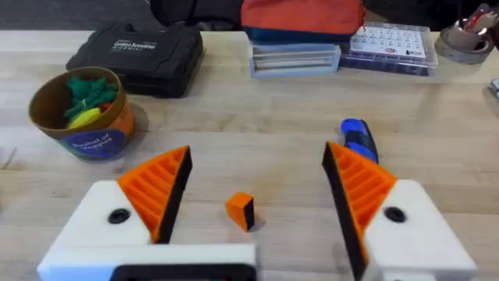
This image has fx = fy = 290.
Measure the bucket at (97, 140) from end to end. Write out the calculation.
Physical size ≈ 15.3 cm
Edge pixels: (64, 73), (98, 157)
Apparent size = √((98 - 64)² + (157 - 73)²) = 91 px
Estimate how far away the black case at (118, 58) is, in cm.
56.6
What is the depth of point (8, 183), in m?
0.468
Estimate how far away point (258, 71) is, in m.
0.592
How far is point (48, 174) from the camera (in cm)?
47.4
